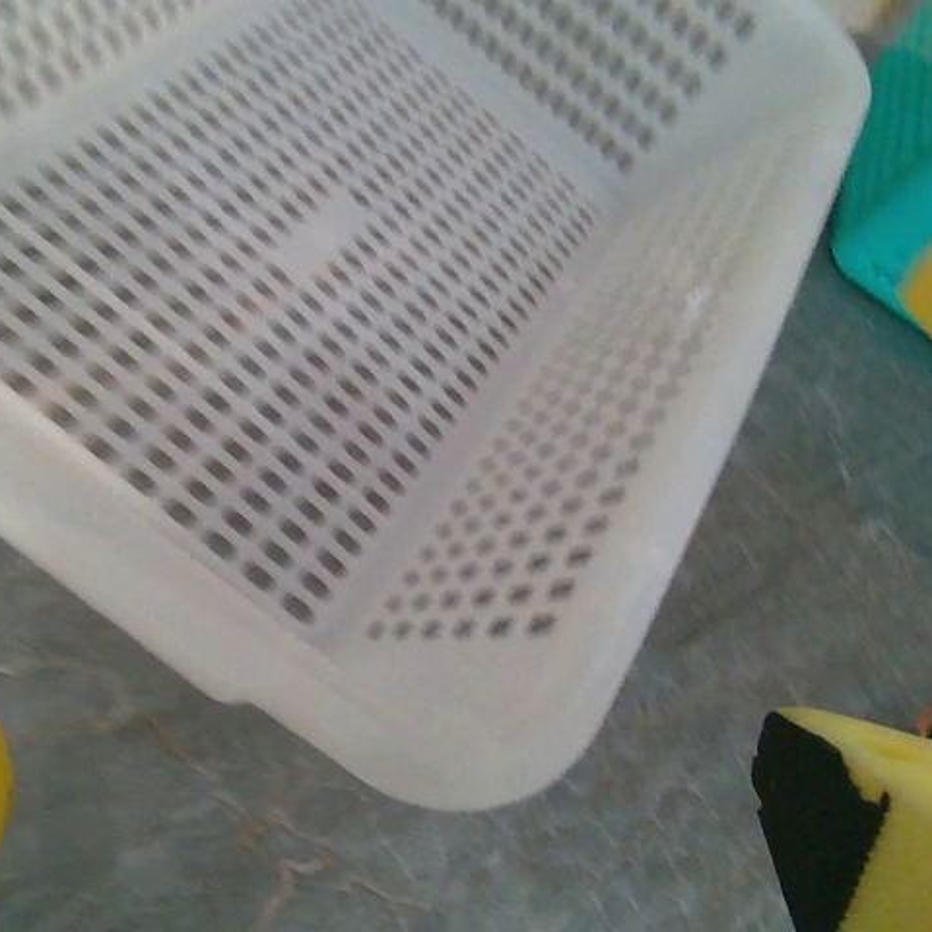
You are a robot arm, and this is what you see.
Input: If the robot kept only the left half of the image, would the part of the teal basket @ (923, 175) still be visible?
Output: no
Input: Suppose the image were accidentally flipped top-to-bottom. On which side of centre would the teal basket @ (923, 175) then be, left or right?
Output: right
